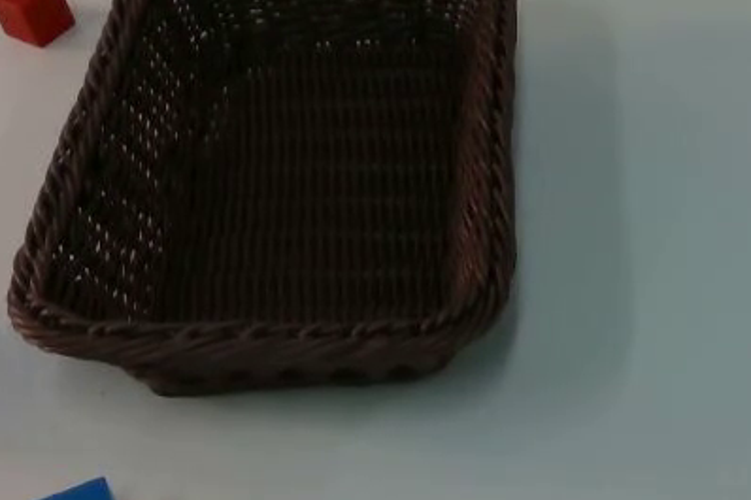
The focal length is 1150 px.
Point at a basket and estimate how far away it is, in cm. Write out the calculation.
Position in the image: (489, 104)
Endpoints: (54, 153), (513, 156)
Apparent size = √((513 - 54)² + (156 - 153)²) = 459 px
Real size ≈ 19.1 cm
Distance from the camera = focal length · real size / apparent size = 1150 · 19.1 / 459 = 47.9 cm
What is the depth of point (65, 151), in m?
0.484
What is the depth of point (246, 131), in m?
0.592
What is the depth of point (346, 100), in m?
0.604
